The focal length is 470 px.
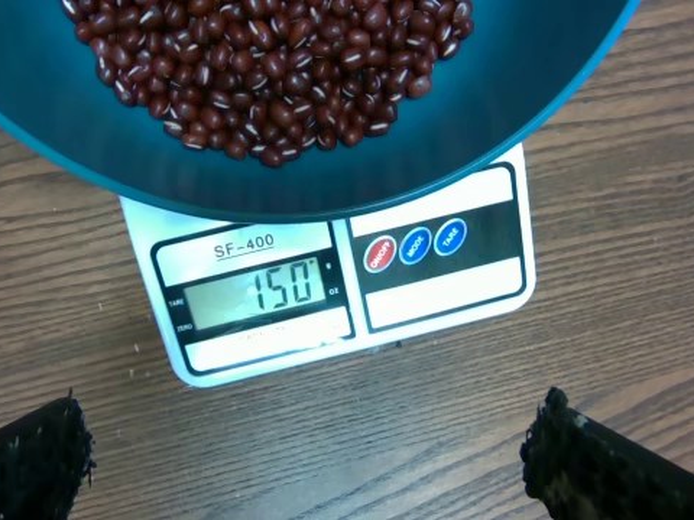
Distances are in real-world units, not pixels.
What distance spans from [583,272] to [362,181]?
0.143 m

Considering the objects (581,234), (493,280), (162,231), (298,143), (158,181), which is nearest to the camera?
(158,181)

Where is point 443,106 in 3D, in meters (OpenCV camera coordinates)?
(0.029, -0.047, 0.146)

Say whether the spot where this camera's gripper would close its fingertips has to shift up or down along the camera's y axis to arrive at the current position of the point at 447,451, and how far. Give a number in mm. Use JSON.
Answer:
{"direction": "down", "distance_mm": 54}

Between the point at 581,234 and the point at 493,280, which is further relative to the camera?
the point at 581,234

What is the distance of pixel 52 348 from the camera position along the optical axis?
188 mm

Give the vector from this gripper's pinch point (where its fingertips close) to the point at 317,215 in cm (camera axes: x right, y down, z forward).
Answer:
(0.0, -4.3, 0.6)

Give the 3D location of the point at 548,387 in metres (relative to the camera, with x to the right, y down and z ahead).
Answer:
(0.093, 0.059, 0.222)

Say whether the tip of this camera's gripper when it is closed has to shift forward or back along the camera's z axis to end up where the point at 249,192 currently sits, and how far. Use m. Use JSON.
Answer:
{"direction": "forward", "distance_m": 0.021}

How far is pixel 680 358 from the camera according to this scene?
0.230 m

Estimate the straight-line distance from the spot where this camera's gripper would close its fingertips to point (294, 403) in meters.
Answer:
0.116

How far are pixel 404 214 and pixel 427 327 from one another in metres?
0.048

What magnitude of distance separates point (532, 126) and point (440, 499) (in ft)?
0.601

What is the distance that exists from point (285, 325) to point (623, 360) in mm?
160

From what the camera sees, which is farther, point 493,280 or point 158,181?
point 493,280

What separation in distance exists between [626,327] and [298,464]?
0.537 ft

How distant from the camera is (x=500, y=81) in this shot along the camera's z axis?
0.131 m

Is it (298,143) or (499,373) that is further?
(499,373)

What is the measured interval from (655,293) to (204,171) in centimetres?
21.0

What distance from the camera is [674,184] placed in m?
0.220

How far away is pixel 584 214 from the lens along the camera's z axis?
0.706 feet

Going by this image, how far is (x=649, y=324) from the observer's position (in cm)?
22.5

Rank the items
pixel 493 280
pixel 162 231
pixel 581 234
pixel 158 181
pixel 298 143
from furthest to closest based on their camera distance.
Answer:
pixel 581 234 → pixel 493 280 → pixel 162 231 → pixel 298 143 → pixel 158 181

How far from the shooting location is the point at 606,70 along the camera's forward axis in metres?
0.210

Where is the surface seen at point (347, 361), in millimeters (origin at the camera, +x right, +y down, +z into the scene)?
(0, 45, 207)

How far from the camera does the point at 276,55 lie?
0.139 m

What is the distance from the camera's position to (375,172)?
4.96 inches
